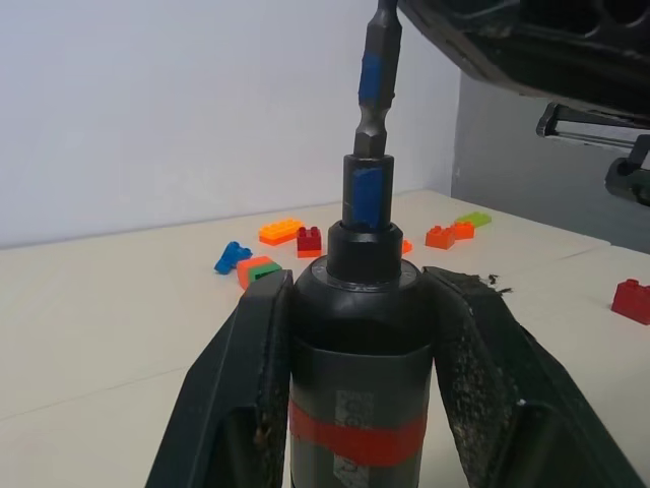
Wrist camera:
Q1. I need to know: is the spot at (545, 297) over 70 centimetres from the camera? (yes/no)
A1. No

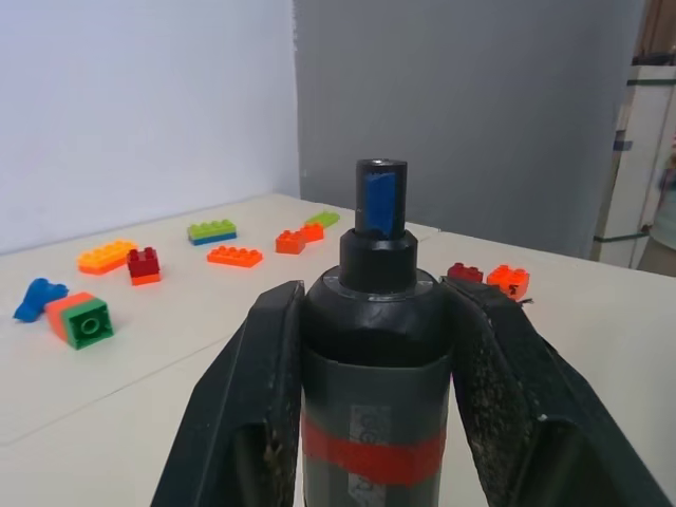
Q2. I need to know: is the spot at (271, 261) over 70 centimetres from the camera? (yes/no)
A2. No

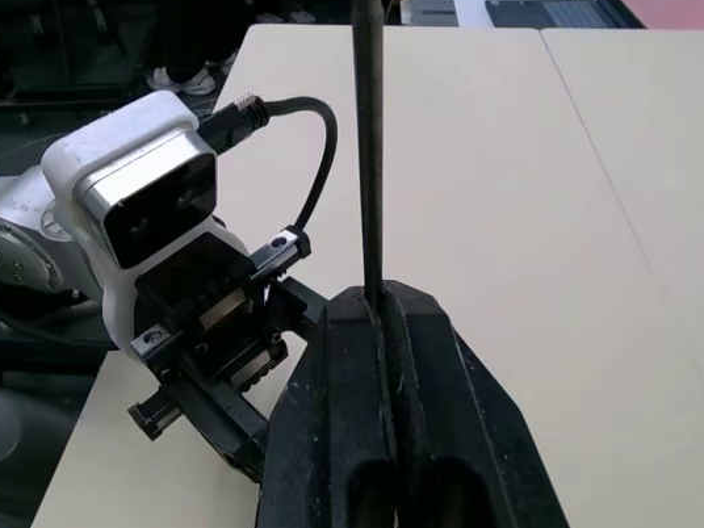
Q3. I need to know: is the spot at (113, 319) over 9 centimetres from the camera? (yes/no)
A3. Yes

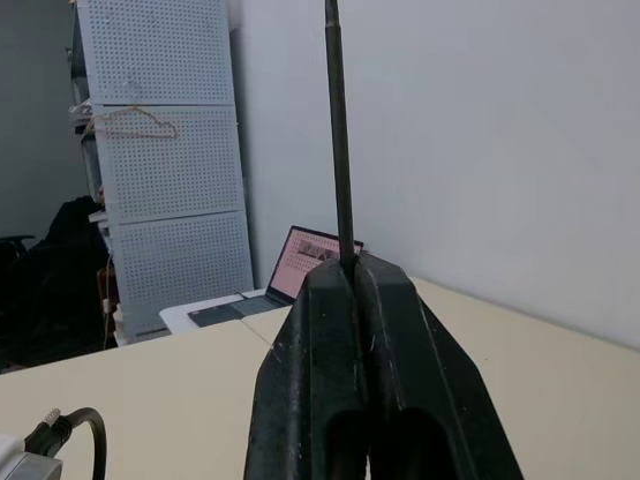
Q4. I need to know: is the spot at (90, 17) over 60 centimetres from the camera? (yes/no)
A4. Yes

